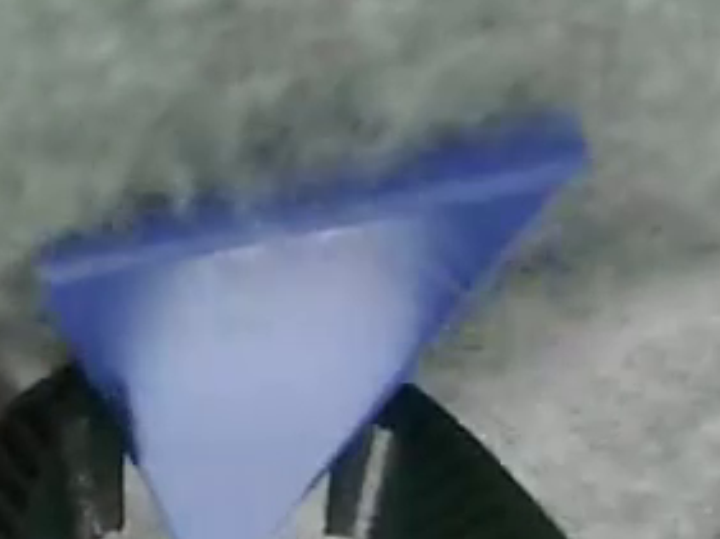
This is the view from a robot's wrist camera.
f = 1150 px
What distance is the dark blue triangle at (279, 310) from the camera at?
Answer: Approximately 103 mm.
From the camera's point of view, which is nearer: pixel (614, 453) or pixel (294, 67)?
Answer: Pixel (294, 67).
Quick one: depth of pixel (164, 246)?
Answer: Approximately 101 mm.
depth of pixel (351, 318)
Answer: Approximately 104 mm.
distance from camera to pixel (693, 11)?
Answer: Approximately 97 mm.
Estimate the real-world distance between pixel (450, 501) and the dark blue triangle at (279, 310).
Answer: Approximately 23 mm.
